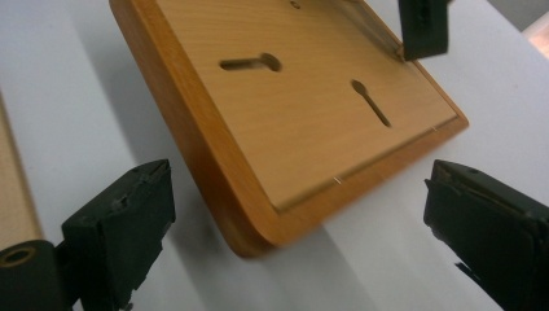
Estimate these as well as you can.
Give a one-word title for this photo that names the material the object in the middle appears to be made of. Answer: Wood
I want the one farther from the camera, pixel [198, 248] or pixel [413, 130]. Answer: pixel [413, 130]
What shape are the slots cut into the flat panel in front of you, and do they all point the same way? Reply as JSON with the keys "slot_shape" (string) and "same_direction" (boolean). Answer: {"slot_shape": "keyhole", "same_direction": false}
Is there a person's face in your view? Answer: No, there is no face in view.
Is pixel [346, 29] or pixel [376, 160] the nearer one? Answer: pixel [376, 160]
What depth does the camera see the point located at [291, 130] at? Answer: 10.0 centimeters
